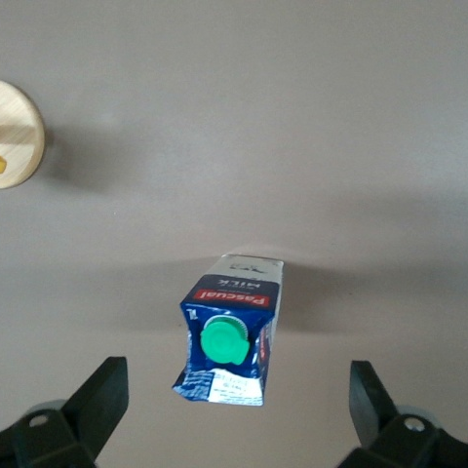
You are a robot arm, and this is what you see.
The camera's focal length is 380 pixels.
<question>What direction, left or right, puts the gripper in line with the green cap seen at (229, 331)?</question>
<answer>left</answer>
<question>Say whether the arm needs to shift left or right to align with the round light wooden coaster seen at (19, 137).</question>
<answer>left</answer>
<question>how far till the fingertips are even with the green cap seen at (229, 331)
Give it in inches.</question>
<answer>approx. 4.0 inches</answer>
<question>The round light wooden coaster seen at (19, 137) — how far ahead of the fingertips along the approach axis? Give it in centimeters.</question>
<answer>approx. 29.8 centimeters</answer>
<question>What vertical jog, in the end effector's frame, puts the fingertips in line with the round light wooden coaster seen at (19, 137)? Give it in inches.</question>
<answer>6.2 inches up</answer>
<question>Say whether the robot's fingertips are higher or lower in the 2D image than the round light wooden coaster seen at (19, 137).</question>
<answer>lower</answer>
